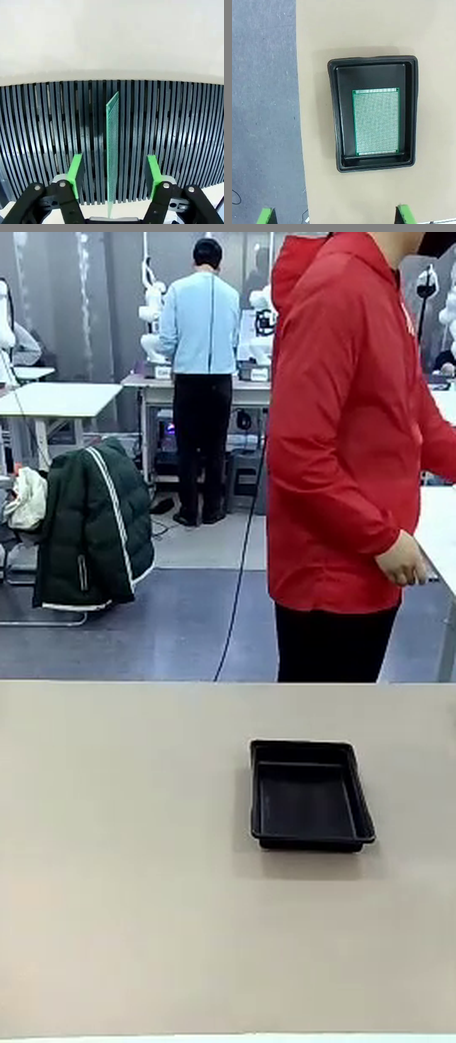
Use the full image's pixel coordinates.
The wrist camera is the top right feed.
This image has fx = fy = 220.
From this photo, how wide is the ESD tray at pixel (372, 61) in inches?
5.4 inches

Report the depth value at the ESD tray at pixel (372, 61). I need it in inches.
12.5 inches

